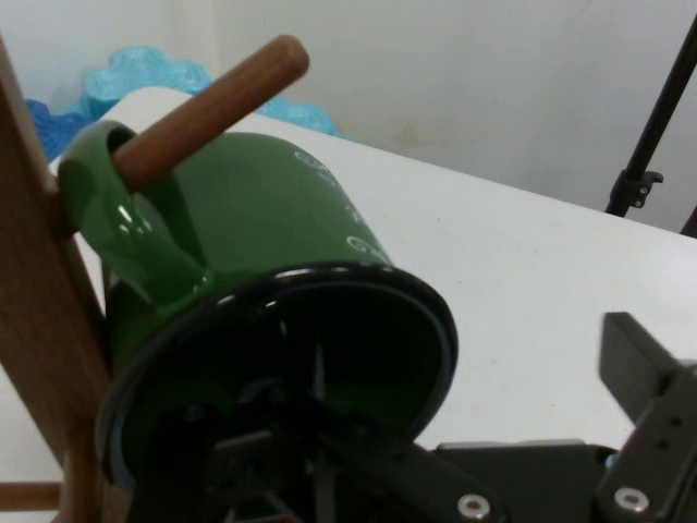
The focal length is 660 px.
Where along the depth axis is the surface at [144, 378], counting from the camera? 13.8 cm
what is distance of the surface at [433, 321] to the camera 16.0 cm
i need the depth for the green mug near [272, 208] 16.2 cm
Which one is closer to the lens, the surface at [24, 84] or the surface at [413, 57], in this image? The surface at [24, 84]
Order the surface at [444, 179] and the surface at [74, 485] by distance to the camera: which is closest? The surface at [74, 485]
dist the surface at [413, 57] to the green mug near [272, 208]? 85.5 cm
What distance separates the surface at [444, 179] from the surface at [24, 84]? 45.5 cm
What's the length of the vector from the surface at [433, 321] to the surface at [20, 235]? 9.2 cm
